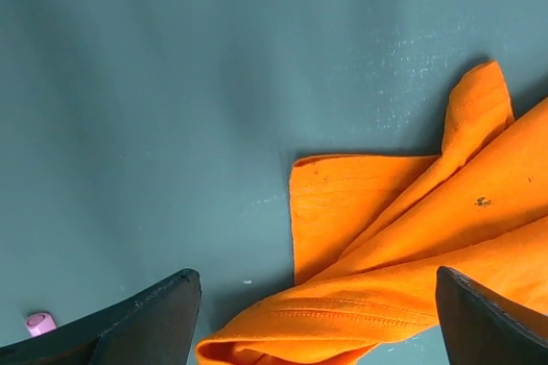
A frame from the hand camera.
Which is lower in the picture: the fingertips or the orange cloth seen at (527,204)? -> The fingertips
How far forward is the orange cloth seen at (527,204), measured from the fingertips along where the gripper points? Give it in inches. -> ~2.4 in
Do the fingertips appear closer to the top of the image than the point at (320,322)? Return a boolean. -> True
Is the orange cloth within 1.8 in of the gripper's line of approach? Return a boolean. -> False
